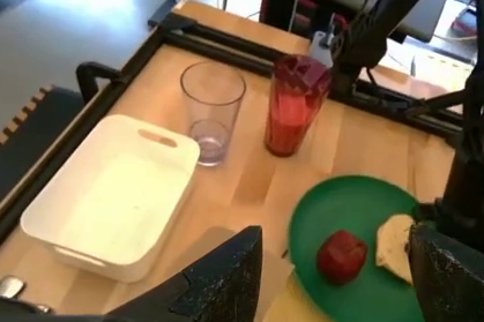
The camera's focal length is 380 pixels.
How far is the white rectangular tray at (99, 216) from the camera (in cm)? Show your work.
Real size: about 20.2 cm
Opposite edges: (75, 265), (143, 123)
Size in pixels = sqrt((143 - 75)^2 + (265 - 123)^2) = 157 px
Depth = focal length * real size / size in pixels = 380 * 20.2 / 157 = 48.9 cm
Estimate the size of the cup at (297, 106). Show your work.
Real size: about 16.4 cm
Opposite edges: (292, 155), (304, 56)
Size in pixels = sqrt((304 - 292)^2 + (155 - 56)^2) = 100 px
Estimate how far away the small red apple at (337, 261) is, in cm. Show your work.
Real size: about 6.6 cm
Opposite edges: (326, 279), (355, 237)
Size in pixels = sqrt((355 - 326)^2 + (279 - 237)^2) = 51 px
Depth = focal length * real size / size in pixels = 380 * 6.6 / 51 = 49.2 cm
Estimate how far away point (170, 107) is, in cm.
64.3
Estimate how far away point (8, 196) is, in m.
0.475
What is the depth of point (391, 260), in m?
0.540
